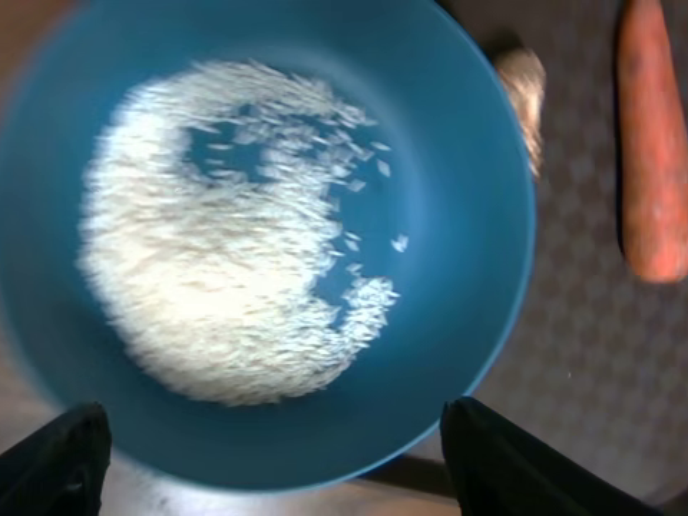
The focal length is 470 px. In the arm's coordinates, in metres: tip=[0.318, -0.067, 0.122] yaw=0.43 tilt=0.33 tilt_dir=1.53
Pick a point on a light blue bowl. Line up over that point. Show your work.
Light blue bowl: at (386, 48)
Where the gripper would land: (235, 290)
Error right in the picture ≈ 0.058 m
Error up in the picture ≈ 0.101 m
Picture right, in the arm's axes = (cos(yaw), sin(yaw)) = (cos(0.43), sin(0.43)) = (0.909, 0.417)
Picture up, in the arm's axes = (-sin(yaw), cos(yaw)) = (-0.417, 0.909)
Move = error right * picture right + error up * picture up = 0.058 * (0.909, 0.417) + 0.101 * (-0.417, 0.909) = (0.011, 0.116) m
New position = tip + move = (0.318, -0.067) + (0.011, 0.116) = (0.329, 0.049) m
Distance to move = sqrt(0.011^2 + 0.116^2) = 0.117 m
Lined up before the move (within 0.02 m)? 0.117 >= 0.02, so no
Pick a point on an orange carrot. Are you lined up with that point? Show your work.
Orange carrot: at (661, 198)
Where the gripper would land: (235, 290)
Error right in the picture ≈ 0.194 m
Error up in the picture ≈ 0.043 m
Picture right, in the arm's axes = (cos(yaw), sin(yaw)) = (cos(0.43), sin(0.43)) = (0.909, 0.417)
Picture up, in the arm's axes = (-sin(yaw), cos(yaw)) = (-0.417, 0.909)
Move = error right * picture right + error up * picture up = 0.194 * (0.909, 0.417) + 0.043 * (-0.417, 0.909) = (0.158, 0.120) m
New position = tip + move = (0.318, -0.067) + (0.158, 0.120) = (0.476, 0.053) m
Distance to move = sqrt(0.158^2 + 0.120^2) = 0.198 m
Lined up (within 0.02 m)? 0.198 >= 0.02, so no
